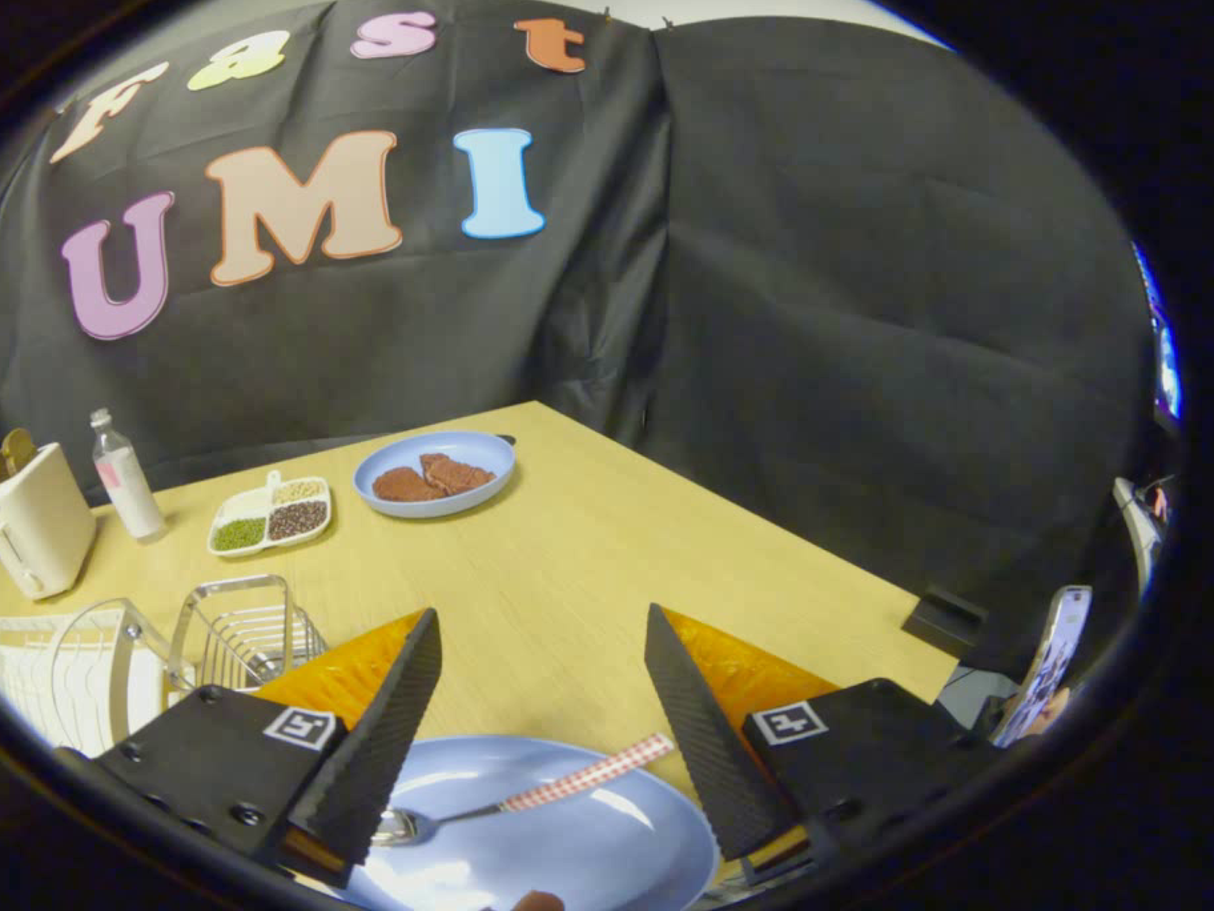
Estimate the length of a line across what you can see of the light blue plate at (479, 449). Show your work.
Real size ≈ 21.9 cm
Edges: (356, 490), (514, 458)
Size in the image = √((514 - 356)² + (490 - 458)²) = 161 px
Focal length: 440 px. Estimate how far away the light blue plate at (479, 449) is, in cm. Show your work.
Distance = focal length · real size / size in the image = 440 · 21.9 / 161 = 59.9 cm
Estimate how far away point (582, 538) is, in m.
0.443
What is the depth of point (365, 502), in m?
0.512
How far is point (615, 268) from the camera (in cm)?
94.1
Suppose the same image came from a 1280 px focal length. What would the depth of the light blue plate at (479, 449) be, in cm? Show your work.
Distance = focal length · real size / size in the image = 1280 · 21.9 / 161 = 174.1 cm
